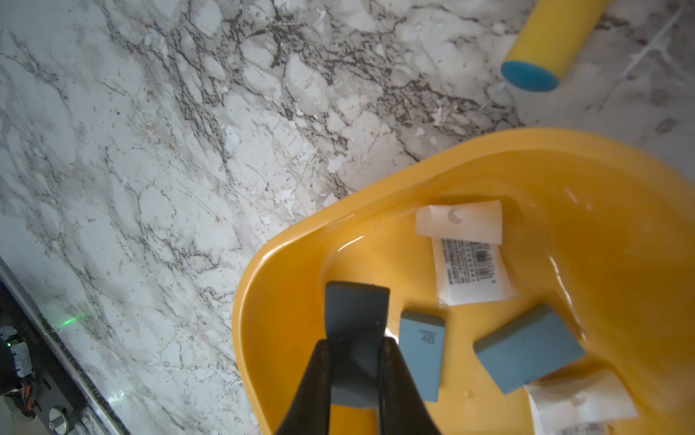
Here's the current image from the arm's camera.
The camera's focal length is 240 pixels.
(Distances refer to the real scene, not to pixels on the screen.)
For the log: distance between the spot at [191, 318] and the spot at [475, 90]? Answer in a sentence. Between the spot at [191, 318] and the spot at [475, 90], the distance is 25.9cm.
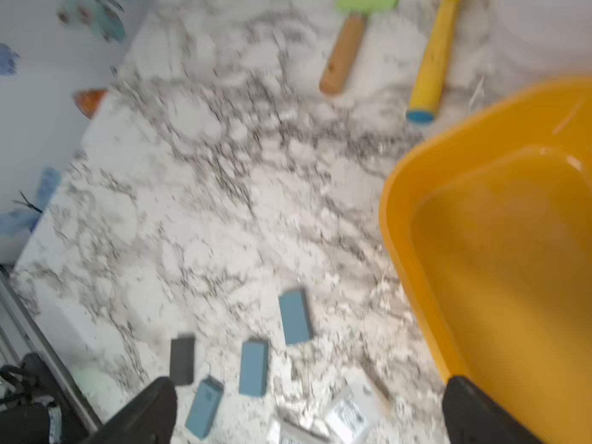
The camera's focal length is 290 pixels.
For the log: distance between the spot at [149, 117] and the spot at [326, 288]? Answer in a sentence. Between the spot at [149, 117] and the spot at [326, 288], the distance is 35.2cm.
